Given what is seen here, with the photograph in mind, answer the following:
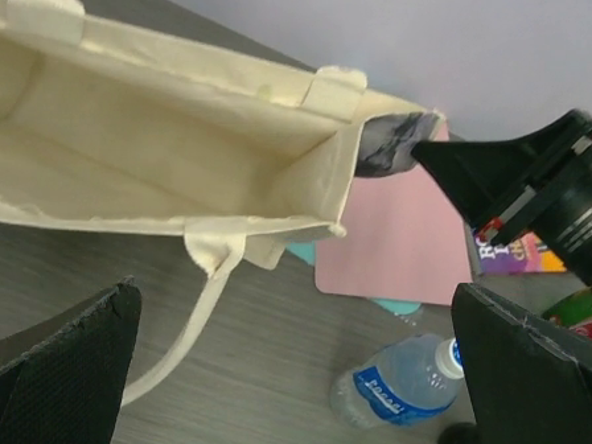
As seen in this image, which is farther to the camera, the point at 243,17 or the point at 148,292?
the point at 243,17

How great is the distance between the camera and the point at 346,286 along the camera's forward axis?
2.041ft

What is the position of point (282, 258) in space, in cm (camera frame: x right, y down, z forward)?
(-1.6, 4.3, 61.4)

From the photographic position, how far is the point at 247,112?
15.33 inches

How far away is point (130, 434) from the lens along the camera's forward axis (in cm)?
47.9

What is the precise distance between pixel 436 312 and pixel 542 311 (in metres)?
0.174

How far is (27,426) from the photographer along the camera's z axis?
0.088 m

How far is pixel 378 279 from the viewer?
63.8 cm

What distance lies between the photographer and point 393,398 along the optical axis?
16.67 inches

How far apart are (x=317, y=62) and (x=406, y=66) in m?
0.130

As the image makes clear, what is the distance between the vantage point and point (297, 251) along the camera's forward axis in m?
0.625

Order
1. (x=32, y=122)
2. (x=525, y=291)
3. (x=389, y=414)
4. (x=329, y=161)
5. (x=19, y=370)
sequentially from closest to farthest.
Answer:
(x=19, y=370)
(x=329, y=161)
(x=389, y=414)
(x=32, y=122)
(x=525, y=291)

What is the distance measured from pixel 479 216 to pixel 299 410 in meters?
0.298

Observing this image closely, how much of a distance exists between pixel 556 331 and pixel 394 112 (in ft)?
0.923

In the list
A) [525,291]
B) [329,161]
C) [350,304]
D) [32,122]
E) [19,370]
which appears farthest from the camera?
[525,291]

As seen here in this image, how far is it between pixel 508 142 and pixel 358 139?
3.97 inches

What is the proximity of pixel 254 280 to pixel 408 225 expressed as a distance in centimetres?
23.0

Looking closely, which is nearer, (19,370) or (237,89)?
(19,370)

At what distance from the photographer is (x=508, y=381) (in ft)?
0.363

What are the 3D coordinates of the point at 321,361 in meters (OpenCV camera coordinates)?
(0.029, 0.154, 0.570)

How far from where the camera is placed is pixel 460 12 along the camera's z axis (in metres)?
0.650

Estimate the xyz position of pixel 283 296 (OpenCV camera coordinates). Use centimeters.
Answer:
(-1.4, 8.5, 59.2)

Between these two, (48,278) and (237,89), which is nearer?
(237,89)
